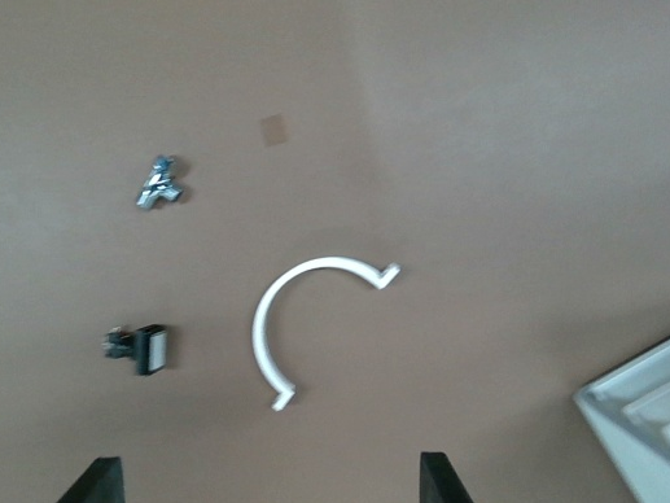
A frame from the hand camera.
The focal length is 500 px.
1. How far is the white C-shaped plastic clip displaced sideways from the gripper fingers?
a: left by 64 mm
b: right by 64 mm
b
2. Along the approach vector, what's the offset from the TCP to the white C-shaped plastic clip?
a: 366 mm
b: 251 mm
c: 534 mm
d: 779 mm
a
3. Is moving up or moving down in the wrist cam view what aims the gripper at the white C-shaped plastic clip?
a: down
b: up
b
